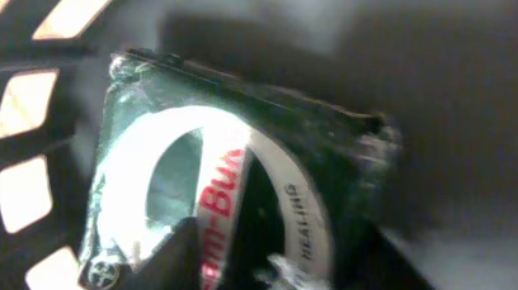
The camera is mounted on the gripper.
<question>Quick one: depth of the green packet near x=230, y=152?</question>
<answer>8.1 centimeters</answer>
<question>sideways move needed to align with the green packet near x=230, y=152?</question>
<answer>0.6 centimeters left</answer>
<question>How far above or below the gripper's pointing line is the green packet near x=230, y=152 in the wrist camera image?</question>
<answer>2.7 centimeters up</answer>
